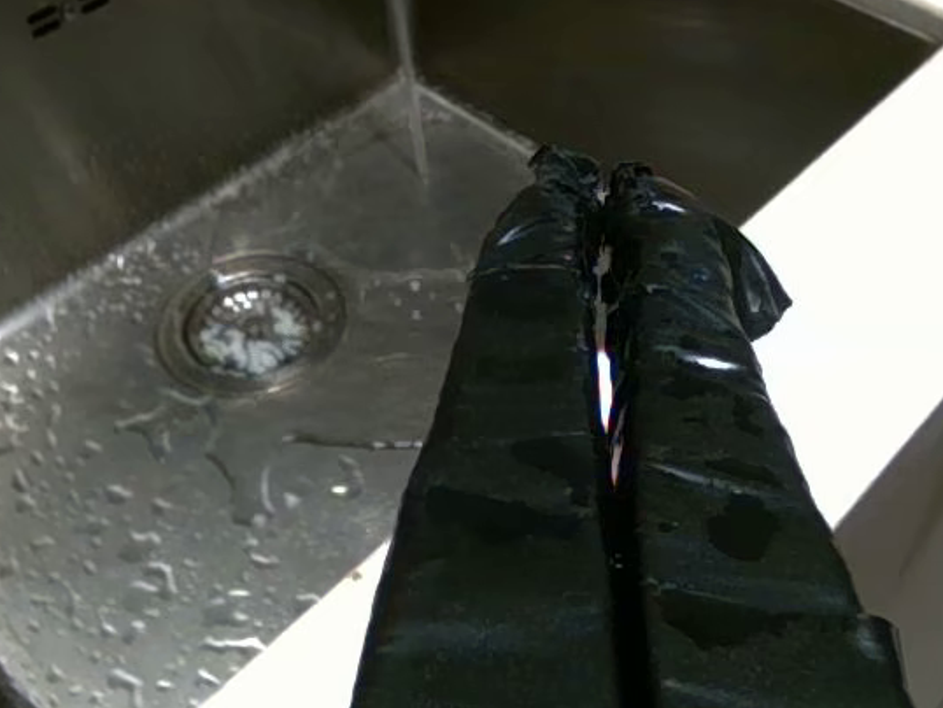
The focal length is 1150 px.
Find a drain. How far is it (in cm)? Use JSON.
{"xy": [256, 319], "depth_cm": 70.1}
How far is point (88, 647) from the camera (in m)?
0.557
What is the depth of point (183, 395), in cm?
66.1
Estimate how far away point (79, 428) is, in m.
0.641
